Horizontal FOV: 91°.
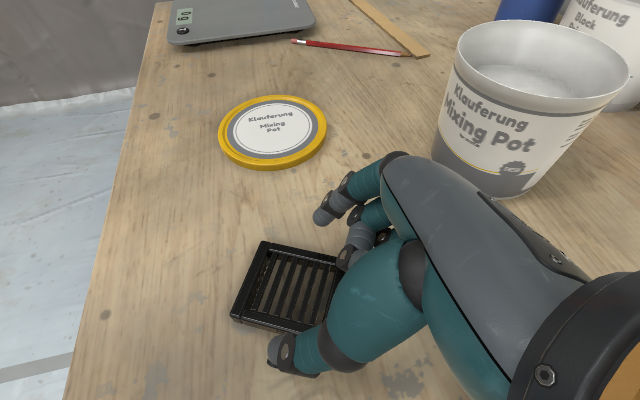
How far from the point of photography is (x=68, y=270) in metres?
1.241

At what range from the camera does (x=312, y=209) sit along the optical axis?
276 millimetres

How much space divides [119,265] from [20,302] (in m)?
1.362

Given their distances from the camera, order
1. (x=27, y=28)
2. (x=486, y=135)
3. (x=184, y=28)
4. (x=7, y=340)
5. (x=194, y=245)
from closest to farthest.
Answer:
(x=486, y=135), (x=194, y=245), (x=184, y=28), (x=7, y=340), (x=27, y=28)

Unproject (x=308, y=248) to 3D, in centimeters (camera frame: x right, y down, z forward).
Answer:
(-0.9, 3.9, 25.2)

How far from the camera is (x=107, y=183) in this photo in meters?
1.522

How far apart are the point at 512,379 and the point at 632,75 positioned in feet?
1.309

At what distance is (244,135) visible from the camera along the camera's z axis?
328 mm

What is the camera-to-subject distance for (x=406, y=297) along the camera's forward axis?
93mm

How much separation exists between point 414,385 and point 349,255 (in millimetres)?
98

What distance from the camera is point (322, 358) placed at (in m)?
0.121

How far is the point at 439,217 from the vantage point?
0.313 feet

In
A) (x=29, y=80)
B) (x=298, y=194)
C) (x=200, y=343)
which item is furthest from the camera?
(x=29, y=80)

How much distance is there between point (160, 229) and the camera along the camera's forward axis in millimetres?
267

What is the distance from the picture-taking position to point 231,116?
1.142ft

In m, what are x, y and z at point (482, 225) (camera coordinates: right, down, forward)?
(0.045, 0.007, 0.087)

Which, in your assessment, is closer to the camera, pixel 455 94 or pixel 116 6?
pixel 455 94

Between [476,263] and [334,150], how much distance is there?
25.3 cm

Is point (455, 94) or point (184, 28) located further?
point (184, 28)

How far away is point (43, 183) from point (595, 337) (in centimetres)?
203.6

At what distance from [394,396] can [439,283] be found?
0.143 meters

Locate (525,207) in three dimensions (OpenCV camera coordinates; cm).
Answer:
(17.7, 0.6, 27.2)

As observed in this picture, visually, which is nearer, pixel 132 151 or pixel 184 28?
pixel 132 151
